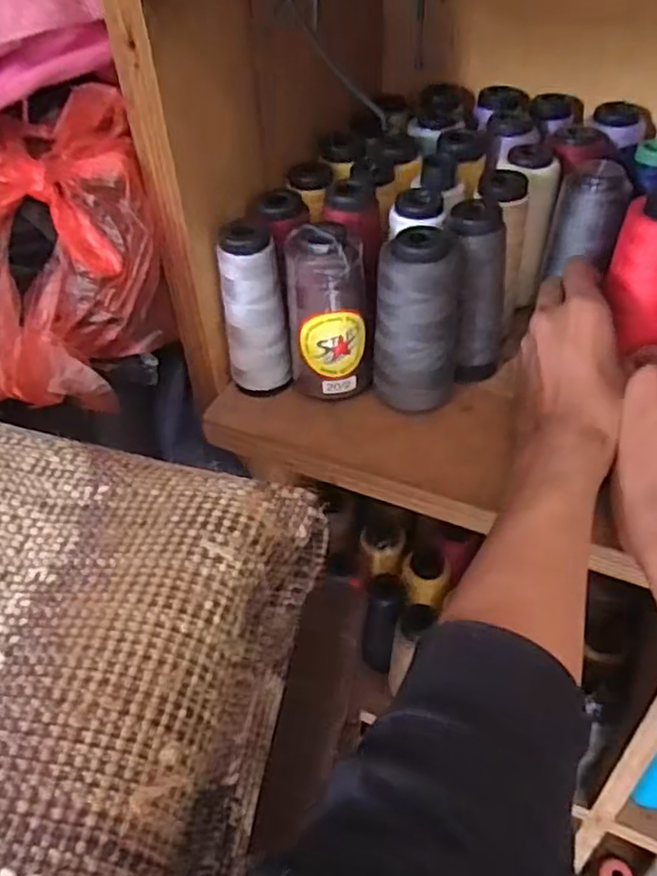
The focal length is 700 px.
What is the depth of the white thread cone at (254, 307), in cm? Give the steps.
Endpoints: (243, 220), (264, 394)
Actual span: about 11.2 cm
Apparent span = sqrt((264 - 243)^2 + (394 - 220)^2) = 175 px
Distance from the camera = focal length * actual span / apparent span = 700 * 11.2 / 175 = 44.8 cm
